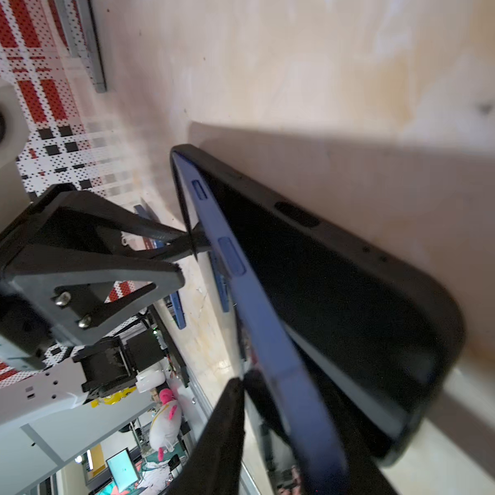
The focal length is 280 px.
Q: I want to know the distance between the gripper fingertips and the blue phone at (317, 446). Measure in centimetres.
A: 4.4 cm.
